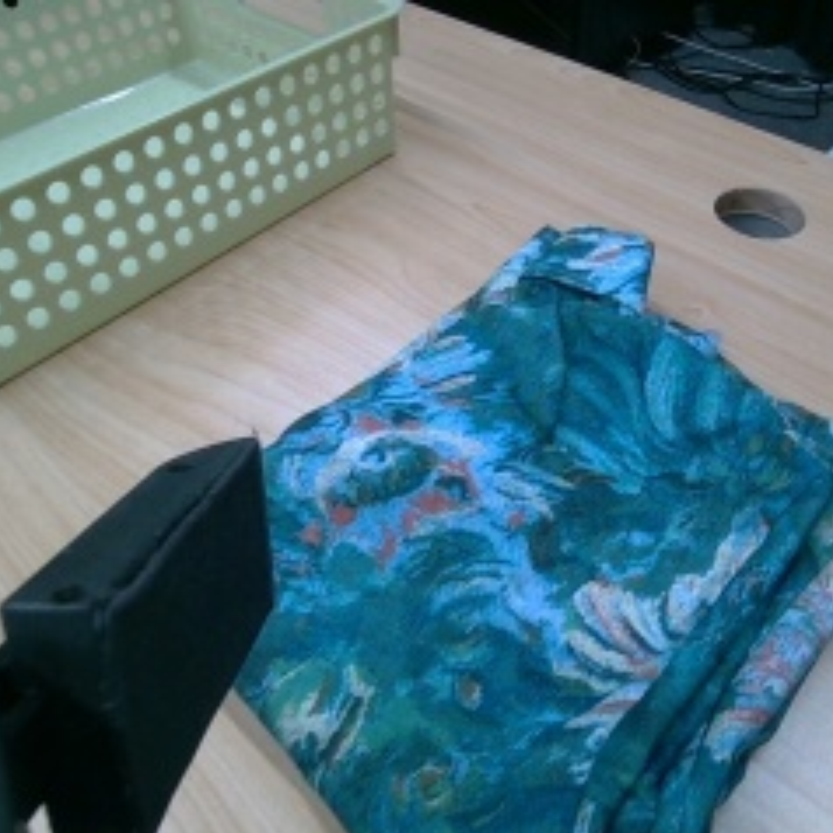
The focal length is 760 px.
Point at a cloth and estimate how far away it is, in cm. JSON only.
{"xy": [579, 530], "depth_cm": 26.2}
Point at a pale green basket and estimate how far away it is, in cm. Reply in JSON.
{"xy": [110, 183], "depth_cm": 31.6}
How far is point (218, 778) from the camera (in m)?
0.227
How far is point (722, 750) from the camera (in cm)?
20.6
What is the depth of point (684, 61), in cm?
200.8
